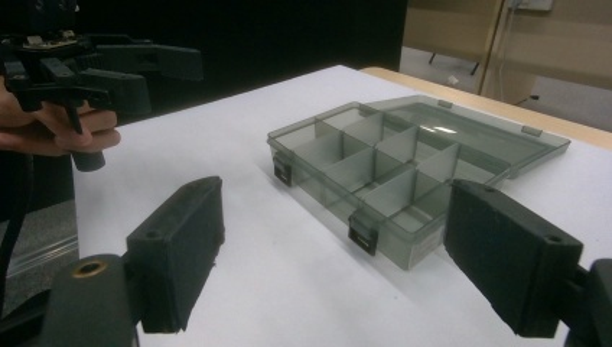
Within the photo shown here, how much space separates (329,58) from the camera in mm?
1189

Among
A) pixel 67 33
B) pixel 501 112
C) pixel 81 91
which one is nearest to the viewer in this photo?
pixel 81 91

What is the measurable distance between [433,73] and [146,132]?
264.6 cm

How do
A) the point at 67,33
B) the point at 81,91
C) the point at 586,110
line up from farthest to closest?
the point at 586,110
the point at 67,33
the point at 81,91

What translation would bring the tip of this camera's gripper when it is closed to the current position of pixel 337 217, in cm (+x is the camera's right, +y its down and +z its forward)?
(2.0, 3.4, 17.3)

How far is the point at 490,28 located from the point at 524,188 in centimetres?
158.3

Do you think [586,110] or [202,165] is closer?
[202,165]

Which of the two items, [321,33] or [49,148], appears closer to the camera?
[49,148]

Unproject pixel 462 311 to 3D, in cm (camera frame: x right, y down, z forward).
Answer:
(10.3, 9.1, 20.5)

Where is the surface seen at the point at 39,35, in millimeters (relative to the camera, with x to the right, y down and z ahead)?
(-195, -101, 229)

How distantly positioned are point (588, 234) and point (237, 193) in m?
0.311

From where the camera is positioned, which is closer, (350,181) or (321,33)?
(350,181)

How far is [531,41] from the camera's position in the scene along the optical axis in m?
1.415

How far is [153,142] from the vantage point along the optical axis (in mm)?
436

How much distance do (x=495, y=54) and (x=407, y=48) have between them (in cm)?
182.3

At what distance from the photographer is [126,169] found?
38.2 centimetres

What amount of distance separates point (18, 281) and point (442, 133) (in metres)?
1.473

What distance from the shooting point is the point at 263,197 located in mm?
318

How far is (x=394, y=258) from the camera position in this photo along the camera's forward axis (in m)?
0.234

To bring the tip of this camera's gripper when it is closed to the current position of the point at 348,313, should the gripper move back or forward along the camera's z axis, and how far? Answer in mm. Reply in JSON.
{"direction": "forward", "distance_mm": 96}

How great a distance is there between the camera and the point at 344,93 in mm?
537

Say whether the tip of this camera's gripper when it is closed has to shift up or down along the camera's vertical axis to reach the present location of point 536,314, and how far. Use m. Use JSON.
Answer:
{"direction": "down", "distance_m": 0.021}

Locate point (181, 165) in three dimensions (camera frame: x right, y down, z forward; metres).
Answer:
(-0.151, -0.009, 0.382)

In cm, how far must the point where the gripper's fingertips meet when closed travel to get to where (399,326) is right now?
13.6

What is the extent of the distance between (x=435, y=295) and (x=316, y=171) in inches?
5.20

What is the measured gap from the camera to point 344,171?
0.291 meters

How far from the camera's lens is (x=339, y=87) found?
1.851ft
